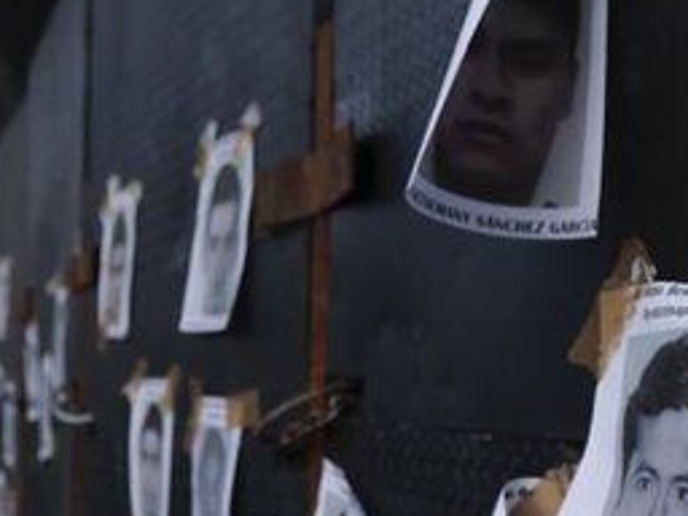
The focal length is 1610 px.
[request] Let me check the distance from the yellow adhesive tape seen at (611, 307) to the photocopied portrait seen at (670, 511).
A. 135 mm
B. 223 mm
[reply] A.
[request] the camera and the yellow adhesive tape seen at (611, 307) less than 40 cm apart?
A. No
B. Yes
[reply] A.
